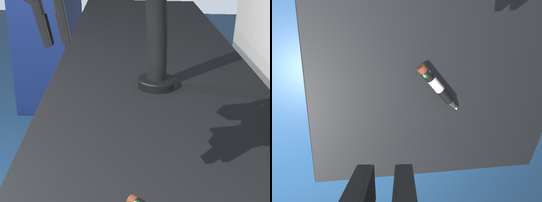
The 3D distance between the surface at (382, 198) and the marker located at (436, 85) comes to 126 centimetres.
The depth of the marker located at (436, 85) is 31 centimetres.
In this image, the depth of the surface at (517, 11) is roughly 31 centimetres.
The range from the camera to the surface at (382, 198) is 130 centimetres.
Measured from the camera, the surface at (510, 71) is 35 centimetres away.
